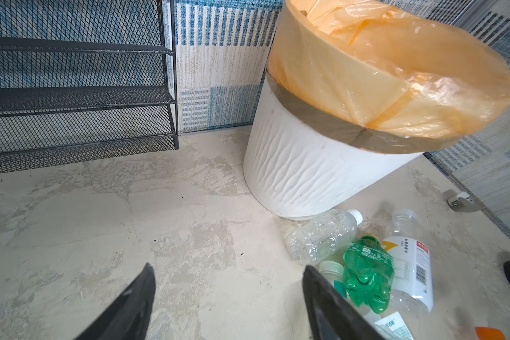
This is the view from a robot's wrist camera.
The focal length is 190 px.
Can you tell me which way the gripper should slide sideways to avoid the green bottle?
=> Left
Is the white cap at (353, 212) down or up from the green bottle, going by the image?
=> Up
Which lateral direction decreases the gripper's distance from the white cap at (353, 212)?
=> Right
